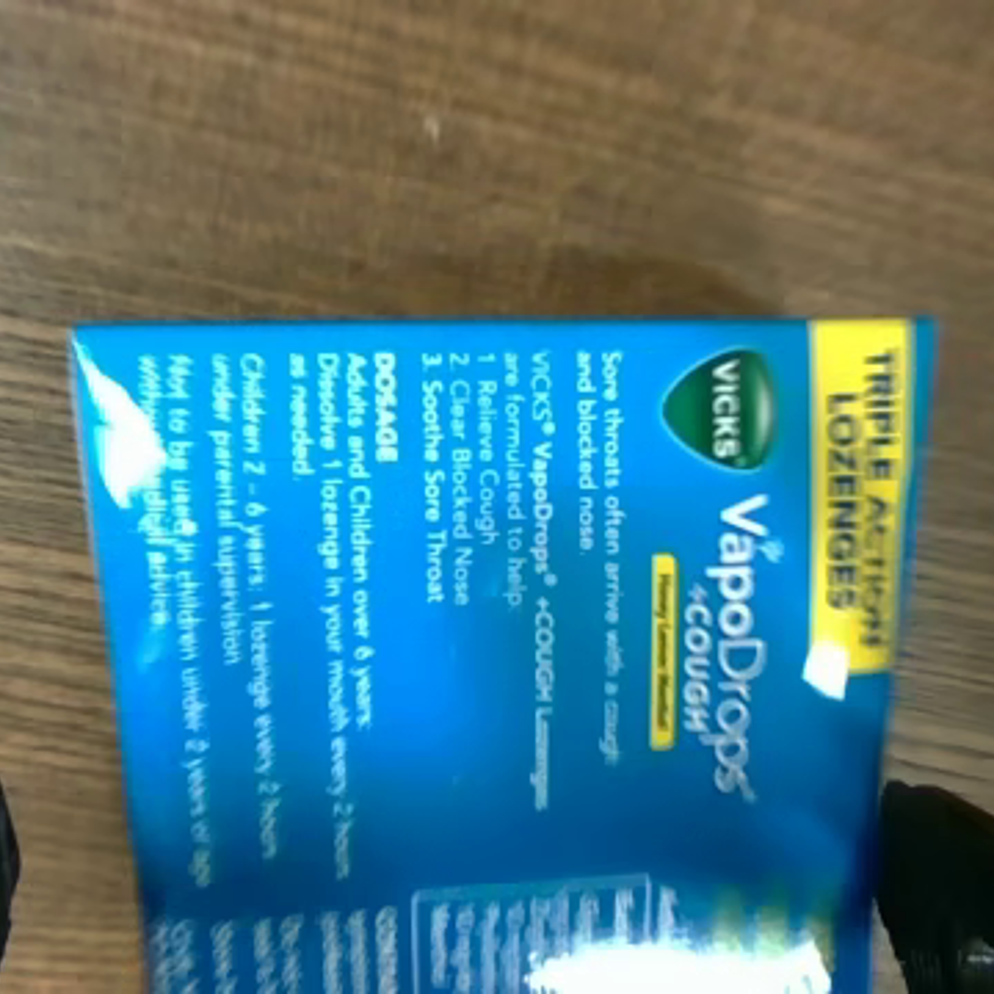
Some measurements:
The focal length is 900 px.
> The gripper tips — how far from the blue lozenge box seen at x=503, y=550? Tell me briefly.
Right now, the blue lozenge box seen at x=503, y=550 is 31 millimetres from the gripper tips.
